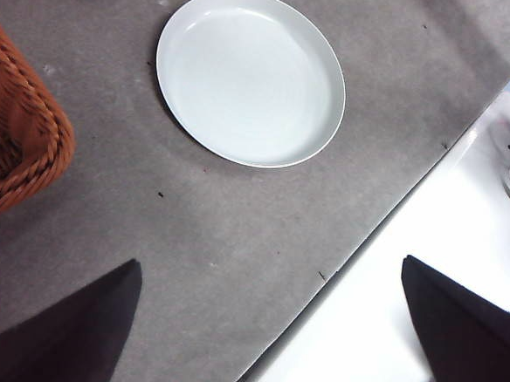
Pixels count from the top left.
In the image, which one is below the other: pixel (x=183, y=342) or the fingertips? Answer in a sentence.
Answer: Pixel (x=183, y=342) appears below the fingertips in the image.
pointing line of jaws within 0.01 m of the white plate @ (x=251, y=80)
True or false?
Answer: False
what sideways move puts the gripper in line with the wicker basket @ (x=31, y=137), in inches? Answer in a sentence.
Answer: For the fingers to line up with the wicker basket @ (x=31, y=137), the hand should shift 6.5 in to the left.
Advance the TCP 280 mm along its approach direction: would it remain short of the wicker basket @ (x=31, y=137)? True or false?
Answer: False
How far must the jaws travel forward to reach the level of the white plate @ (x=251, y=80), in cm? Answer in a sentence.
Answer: In the gripper's forward direction, the gap from the tips to the white plate @ (x=251, y=80) measures 29.4 cm.
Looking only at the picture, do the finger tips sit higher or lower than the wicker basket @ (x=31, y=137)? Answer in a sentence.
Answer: The finger tips are lower in the picture.
